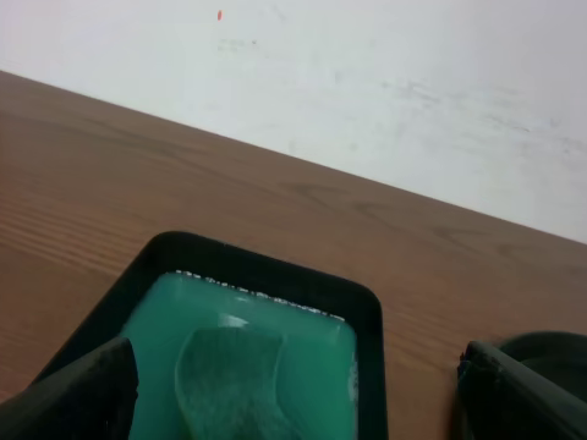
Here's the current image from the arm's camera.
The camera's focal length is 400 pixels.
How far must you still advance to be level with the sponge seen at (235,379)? ~10.7 cm
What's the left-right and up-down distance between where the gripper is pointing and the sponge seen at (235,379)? 3.9 cm to the left; 12.7 cm down
